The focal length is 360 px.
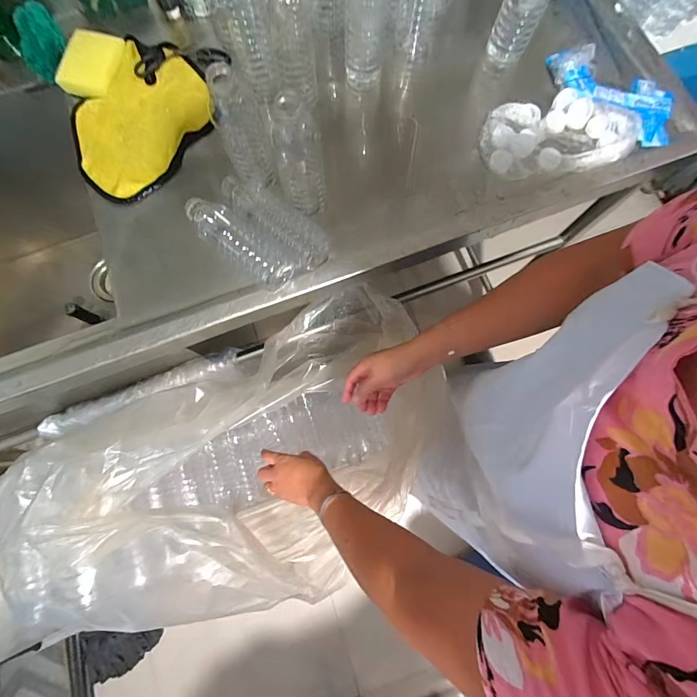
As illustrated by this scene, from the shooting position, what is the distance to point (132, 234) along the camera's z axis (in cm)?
51.1

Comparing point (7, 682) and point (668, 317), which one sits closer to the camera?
point (668, 317)

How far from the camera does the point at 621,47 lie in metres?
0.585

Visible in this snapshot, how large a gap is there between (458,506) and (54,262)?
1062mm

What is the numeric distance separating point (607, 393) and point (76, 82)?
2.555 ft

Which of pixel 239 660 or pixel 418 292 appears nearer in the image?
pixel 418 292

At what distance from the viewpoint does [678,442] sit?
0.178m

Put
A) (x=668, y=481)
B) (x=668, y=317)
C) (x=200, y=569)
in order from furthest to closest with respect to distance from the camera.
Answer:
(x=200, y=569)
(x=668, y=317)
(x=668, y=481)

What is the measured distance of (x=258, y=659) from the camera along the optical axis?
129.5cm

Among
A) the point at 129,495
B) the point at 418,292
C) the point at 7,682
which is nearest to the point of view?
the point at 129,495

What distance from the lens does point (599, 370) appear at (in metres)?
0.221

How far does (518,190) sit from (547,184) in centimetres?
4.3

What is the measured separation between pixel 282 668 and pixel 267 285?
146.9 centimetres

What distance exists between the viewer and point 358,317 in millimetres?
815

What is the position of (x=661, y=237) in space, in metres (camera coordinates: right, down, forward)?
(0.246, -0.087, 0.284)

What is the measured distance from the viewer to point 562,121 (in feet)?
1.784

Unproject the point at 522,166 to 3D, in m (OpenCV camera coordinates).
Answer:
(0.253, -0.265, 0.525)

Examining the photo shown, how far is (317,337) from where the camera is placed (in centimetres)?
70.3

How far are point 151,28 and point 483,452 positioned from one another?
84.9cm

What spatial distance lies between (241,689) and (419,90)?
1.755m

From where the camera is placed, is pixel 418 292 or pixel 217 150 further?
pixel 418 292

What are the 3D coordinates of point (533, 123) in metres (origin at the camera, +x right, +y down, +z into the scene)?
(0.276, -0.336, 0.541)

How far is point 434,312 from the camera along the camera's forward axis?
1.337 m
